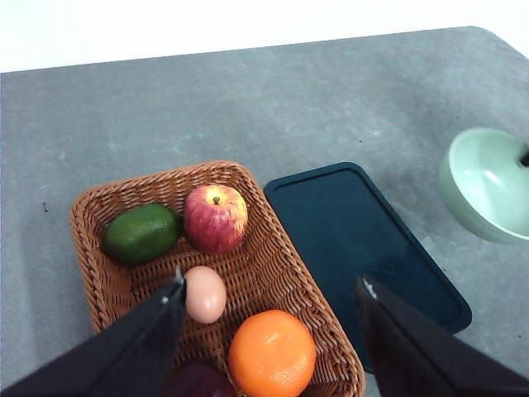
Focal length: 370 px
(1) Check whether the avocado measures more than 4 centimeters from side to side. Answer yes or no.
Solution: yes
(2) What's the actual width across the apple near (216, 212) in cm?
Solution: 6.7 centimeters
